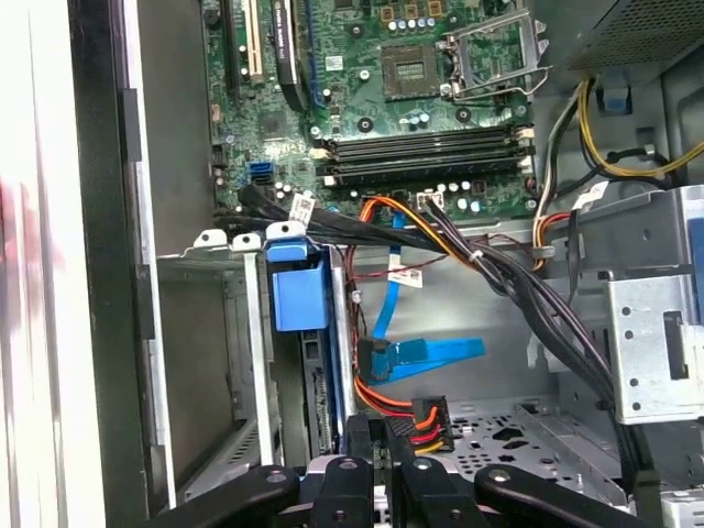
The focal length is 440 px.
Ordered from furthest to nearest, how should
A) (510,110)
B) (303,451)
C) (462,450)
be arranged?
(510,110) > (462,450) > (303,451)

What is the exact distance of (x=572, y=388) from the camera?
1.000 feet

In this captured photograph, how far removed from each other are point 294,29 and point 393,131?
0.339ft

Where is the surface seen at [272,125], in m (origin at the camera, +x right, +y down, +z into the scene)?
(-0.059, -0.110, 0.336)

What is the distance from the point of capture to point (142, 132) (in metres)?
0.186

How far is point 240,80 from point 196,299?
17.4 cm

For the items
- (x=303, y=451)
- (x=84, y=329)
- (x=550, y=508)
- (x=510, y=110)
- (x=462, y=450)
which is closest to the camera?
(x=550, y=508)

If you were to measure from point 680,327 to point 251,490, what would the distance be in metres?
0.182

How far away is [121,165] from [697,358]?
0.828ft

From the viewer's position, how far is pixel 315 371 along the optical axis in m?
0.195

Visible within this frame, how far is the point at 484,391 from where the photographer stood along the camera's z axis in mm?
342

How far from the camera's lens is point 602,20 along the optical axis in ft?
0.791

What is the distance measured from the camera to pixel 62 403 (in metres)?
0.356

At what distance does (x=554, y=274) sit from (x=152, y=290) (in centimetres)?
24.6

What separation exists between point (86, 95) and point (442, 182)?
23.2cm

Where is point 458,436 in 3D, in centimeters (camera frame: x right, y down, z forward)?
(7.4, 11.3, 29.4)

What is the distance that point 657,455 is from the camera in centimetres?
20.7

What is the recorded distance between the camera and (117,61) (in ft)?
0.601

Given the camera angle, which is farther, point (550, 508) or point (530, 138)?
point (530, 138)

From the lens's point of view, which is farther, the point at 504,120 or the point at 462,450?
the point at 504,120

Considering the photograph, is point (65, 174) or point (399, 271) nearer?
point (399, 271)

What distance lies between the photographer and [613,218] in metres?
0.230

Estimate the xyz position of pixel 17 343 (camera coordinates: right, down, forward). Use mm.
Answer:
(-277, 62, 359)
